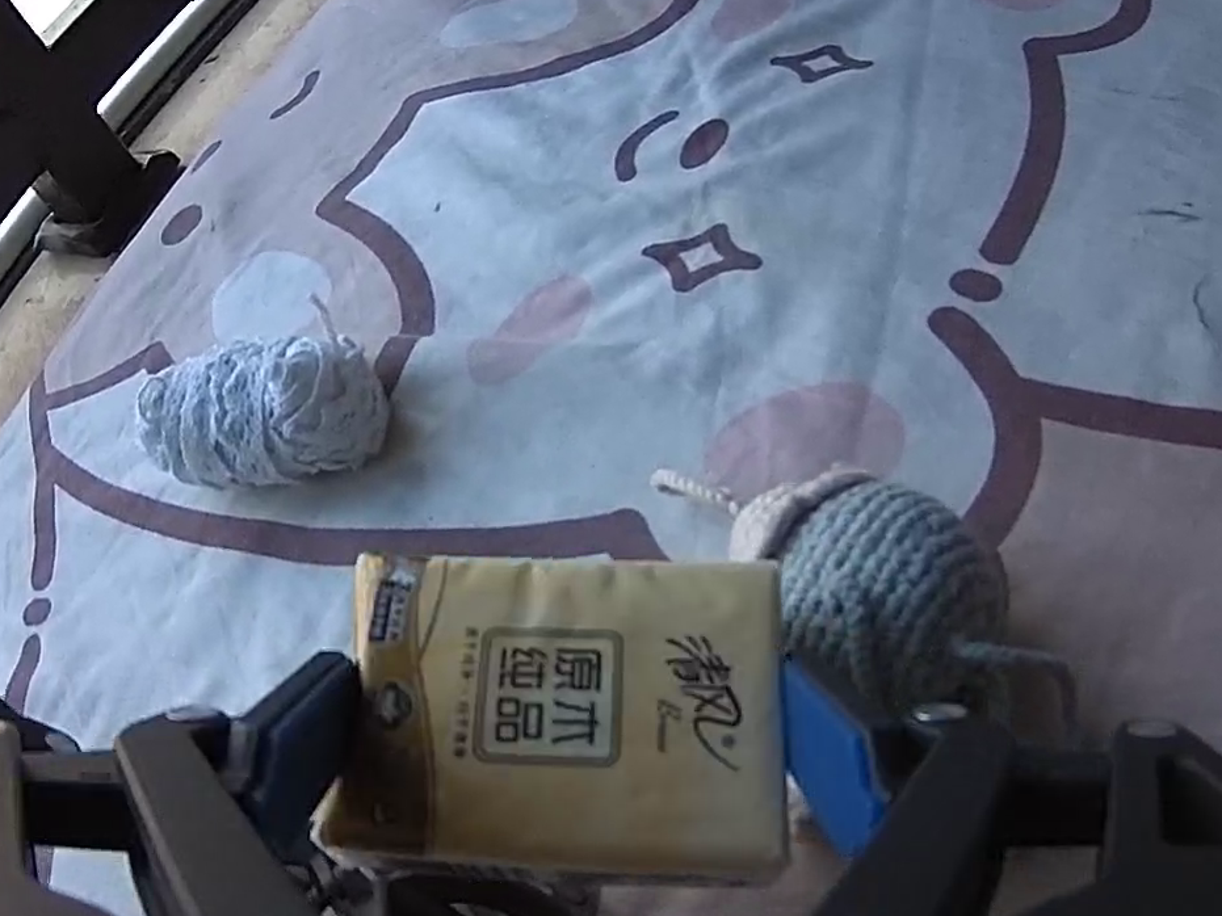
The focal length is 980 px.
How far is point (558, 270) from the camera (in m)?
0.31
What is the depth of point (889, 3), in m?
0.33
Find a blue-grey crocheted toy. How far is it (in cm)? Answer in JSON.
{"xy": [891, 599], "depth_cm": 16.7}
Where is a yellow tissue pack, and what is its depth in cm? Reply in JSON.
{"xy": [586, 718], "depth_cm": 13.1}
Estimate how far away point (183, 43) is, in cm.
64.0
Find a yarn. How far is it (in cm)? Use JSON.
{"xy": [286, 410], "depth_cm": 26.4}
